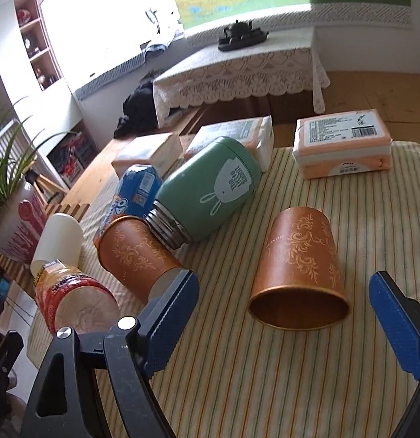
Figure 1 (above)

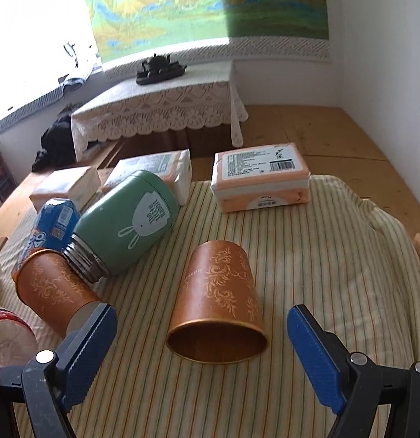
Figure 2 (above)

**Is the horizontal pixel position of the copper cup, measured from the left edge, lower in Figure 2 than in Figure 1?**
Yes

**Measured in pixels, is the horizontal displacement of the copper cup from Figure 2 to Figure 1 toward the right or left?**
Right

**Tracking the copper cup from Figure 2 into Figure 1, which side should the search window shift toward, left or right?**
Right

